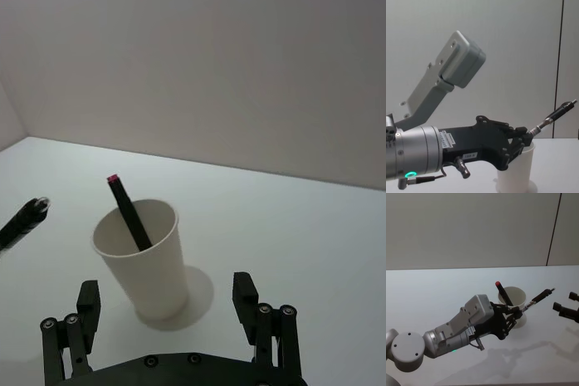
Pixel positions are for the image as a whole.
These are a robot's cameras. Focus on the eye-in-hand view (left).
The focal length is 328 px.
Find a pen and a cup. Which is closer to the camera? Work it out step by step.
Pen: at (19, 222), depth ≈ 16.8 cm
Cup: at (144, 257), depth ≈ 29.1 cm
Compare the depths: 16.8 < 29.1
Closer: pen
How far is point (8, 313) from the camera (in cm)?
44.1
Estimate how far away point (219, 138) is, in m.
0.57
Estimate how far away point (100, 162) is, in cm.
73.3
